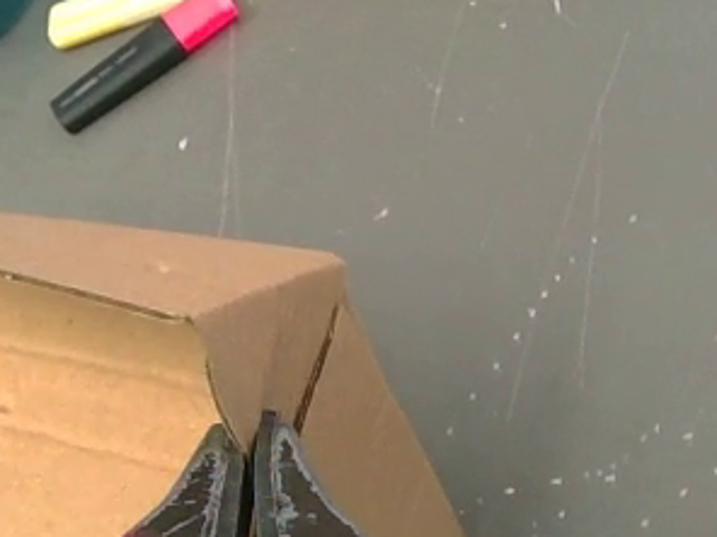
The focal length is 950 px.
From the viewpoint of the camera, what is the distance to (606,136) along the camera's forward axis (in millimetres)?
389

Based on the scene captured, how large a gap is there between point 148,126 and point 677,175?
244mm

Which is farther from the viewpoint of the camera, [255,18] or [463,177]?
[255,18]

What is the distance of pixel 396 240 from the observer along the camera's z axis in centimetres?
39.1

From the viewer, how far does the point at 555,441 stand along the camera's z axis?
0.33 meters

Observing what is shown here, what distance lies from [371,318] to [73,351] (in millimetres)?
195

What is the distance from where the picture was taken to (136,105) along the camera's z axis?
474 millimetres

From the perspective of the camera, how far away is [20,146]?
0.48 metres

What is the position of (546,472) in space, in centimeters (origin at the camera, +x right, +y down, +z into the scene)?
(6.3, 7.0, 32.7)

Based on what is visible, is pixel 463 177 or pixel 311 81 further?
pixel 311 81

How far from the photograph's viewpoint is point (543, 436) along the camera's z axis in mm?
333

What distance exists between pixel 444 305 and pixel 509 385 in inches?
1.67

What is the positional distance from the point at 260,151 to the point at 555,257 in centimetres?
14.6

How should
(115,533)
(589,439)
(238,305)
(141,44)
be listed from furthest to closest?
(141,44) > (589,439) > (115,533) > (238,305)

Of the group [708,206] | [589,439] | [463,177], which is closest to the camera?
[589,439]

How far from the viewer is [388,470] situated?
21.0 cm

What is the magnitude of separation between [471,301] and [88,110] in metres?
0.22

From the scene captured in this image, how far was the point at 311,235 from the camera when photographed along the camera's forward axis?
0.40 meters

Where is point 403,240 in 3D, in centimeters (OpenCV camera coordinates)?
(1.7, -1.1, 39.0)

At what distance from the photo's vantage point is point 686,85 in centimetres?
39.0

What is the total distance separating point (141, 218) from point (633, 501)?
0.807ft

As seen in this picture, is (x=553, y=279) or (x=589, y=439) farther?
(x=553, y=279)

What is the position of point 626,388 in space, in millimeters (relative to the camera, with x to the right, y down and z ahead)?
(92, 42, 334)
